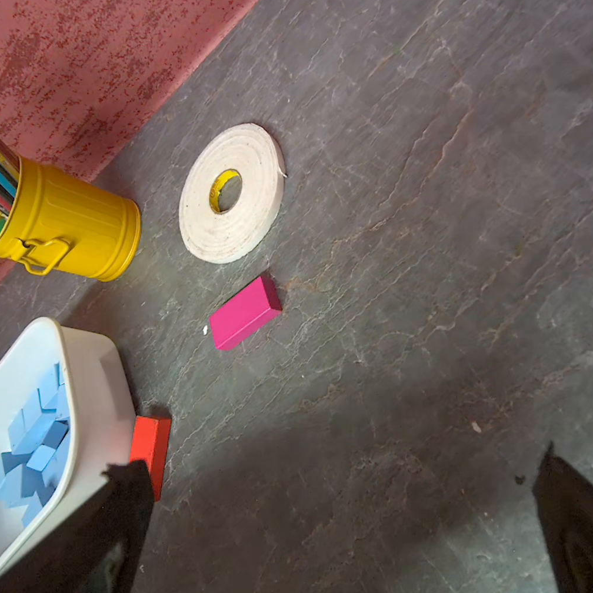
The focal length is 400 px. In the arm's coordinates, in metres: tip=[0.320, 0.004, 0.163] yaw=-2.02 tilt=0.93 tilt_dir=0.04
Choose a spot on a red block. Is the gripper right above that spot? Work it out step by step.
Red block: pixel (152, 429)
Where the gripper would land: (486, 443)
Error right in the image ≈ -0.264 m
Error up in the image ≈ -0.002 m
Image right, in the arm's axes = (cos(yaw), sin(yaw)) = (cos(-2.02), sin(-2.02)) = (-0.434, -0.901)
Image up, in the arm's axes = (-sin(yaw), cos(yaw)) = (0.901, -0.434)
Move = error right × image right + error up × image up = -0.264 × (-0.434, -0.901) + (-0.002) × (0.901, -0.434) = (0.113, 0.239) m
New position = tip + move = (0.320, 0.004) + (0.113, 0.239) = (0.433, 0.243) m
Distance to move = √(0.113² + 0.239²) = 0.264 m
Lined up (within 0.02 m)? 0.264 ≥ 0.02, so no
